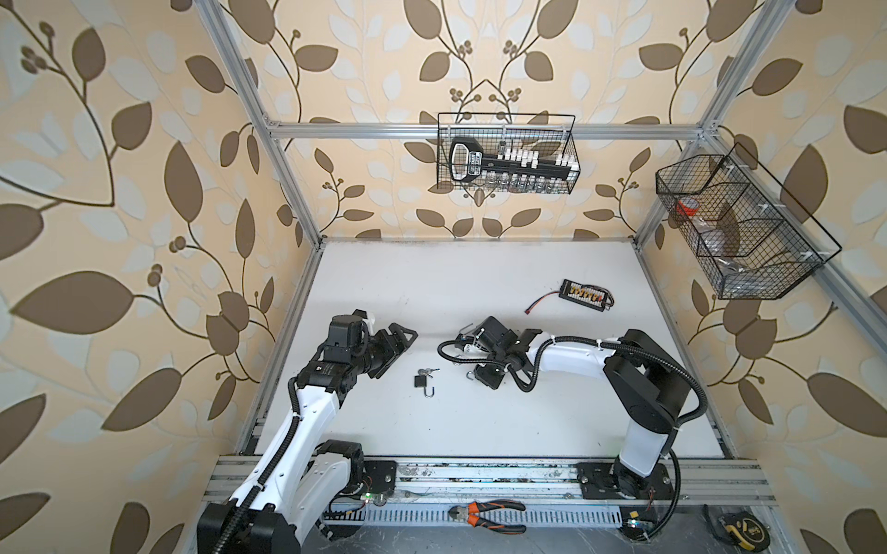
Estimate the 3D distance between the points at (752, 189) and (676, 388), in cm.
55.8
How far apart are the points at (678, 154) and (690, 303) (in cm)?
44.2
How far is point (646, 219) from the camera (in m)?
1.186
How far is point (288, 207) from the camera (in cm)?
111.0
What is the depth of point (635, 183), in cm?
108.1
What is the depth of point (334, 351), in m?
0.620
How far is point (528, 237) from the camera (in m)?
1.266
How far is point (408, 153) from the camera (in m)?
1.008
